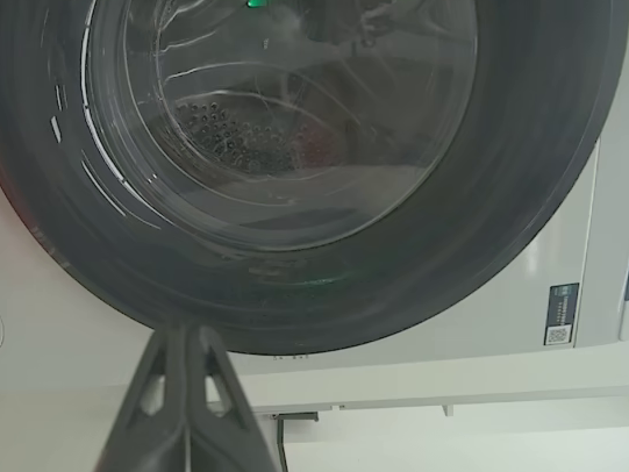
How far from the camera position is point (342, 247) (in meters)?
0.50

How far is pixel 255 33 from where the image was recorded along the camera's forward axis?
1.590ft

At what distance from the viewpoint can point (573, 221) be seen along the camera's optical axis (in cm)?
52.8

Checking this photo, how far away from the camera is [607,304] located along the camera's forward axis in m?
0.57

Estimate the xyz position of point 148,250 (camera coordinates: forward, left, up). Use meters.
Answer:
(0.477, 0.142, -0.012)

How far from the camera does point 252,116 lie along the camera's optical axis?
1.662ft

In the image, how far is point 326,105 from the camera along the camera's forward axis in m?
0.50

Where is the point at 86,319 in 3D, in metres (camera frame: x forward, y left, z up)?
(0.543, 0.229, -0.085)

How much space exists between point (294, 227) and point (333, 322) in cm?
9.7

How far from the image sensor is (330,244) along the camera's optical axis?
504 millimetres

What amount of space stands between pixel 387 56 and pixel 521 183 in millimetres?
139

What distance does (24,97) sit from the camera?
41.3cm

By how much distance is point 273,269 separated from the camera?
0.50 meters

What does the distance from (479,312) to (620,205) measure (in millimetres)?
139

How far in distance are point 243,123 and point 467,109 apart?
17.8 centimetres

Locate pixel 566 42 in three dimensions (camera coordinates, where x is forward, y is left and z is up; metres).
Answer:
(0.422, -0.161, 0.125)

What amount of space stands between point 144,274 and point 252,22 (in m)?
0.23

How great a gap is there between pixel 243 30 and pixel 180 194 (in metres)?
0.15
